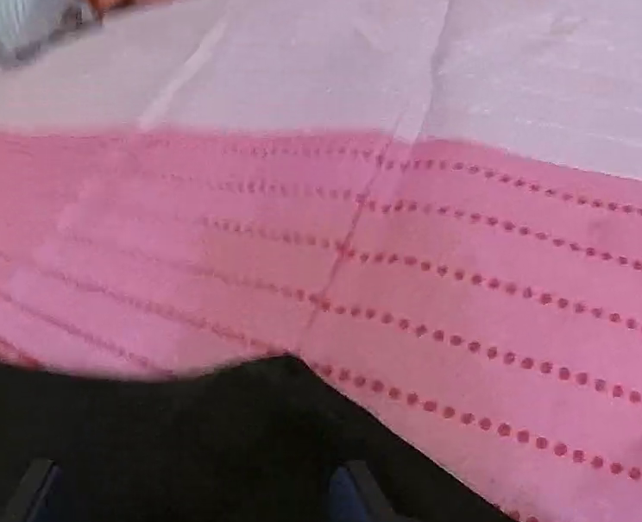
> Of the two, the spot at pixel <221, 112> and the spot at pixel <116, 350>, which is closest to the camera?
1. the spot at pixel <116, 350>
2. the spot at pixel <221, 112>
1
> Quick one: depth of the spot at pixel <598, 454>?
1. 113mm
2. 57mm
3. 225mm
1
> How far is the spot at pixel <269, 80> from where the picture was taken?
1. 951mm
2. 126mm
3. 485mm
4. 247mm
4
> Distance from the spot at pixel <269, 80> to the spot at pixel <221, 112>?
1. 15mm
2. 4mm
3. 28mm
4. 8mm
3
